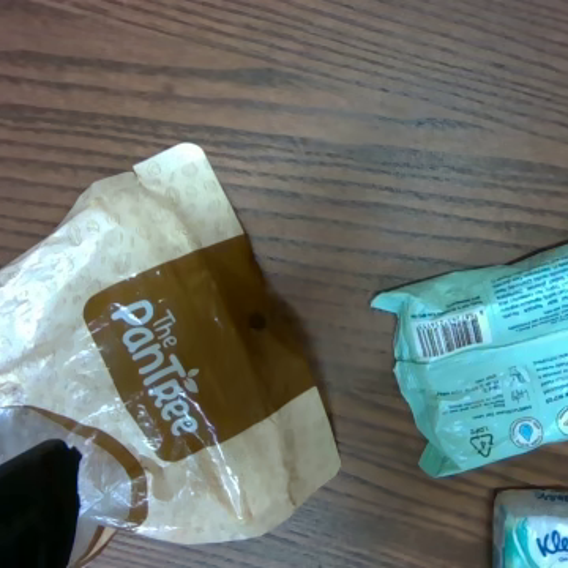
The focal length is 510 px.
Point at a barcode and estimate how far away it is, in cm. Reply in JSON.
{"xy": [456, 332], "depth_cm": 19.3}
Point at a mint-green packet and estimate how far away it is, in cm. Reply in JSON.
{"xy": [562, 344], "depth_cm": 19.3}
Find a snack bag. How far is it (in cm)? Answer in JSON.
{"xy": [120, 349], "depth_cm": 18.0}
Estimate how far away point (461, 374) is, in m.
0.20
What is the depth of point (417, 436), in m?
0.22
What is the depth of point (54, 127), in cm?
20.2
